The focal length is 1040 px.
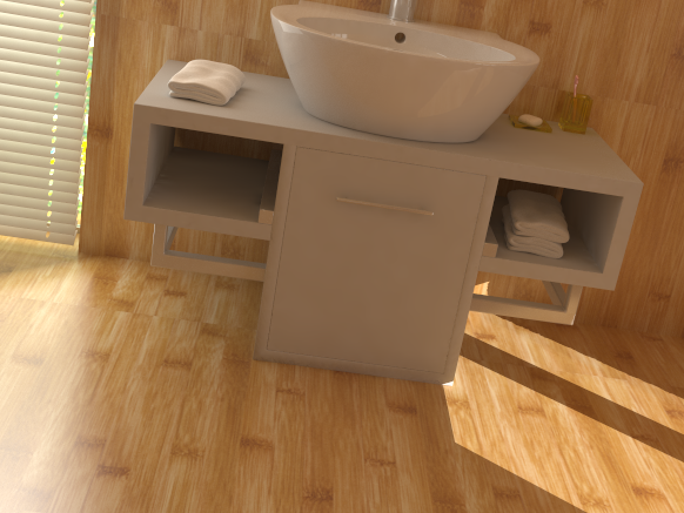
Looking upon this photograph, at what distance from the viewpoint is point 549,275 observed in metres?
2.40

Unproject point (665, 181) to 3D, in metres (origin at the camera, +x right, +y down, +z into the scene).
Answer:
(0.89, -0.21, 2.84)

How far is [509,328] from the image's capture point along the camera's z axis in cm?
288

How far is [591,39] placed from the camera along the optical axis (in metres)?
2.69

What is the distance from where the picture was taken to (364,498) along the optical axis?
6.60ft

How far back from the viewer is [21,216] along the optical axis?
2849 mm

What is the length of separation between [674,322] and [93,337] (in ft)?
5.37

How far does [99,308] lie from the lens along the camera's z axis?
8.52 feet

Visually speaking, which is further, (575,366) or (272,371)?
(575,366)

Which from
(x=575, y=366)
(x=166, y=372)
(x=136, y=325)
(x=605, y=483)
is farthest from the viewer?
(x=575, y=366)

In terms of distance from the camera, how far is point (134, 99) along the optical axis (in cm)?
274

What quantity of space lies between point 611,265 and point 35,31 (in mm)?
1557

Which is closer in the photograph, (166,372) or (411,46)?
(166,372)

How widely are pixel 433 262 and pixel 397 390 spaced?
0.32 m

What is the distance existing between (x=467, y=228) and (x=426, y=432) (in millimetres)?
467

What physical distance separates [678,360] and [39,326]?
5.54 ft

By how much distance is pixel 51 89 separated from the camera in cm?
272

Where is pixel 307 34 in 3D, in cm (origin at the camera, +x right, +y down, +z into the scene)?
(-7, -47, 223)

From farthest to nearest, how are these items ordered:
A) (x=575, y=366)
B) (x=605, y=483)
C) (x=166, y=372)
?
(x=575, y=366), (x=166, y=372), (x=605, y=483)

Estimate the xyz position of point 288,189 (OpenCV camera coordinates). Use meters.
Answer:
(-0.12, -0.15, 2.32)

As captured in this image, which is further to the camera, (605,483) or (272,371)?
(272,371)

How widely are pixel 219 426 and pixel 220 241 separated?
2.70 ft

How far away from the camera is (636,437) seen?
94.8 inches
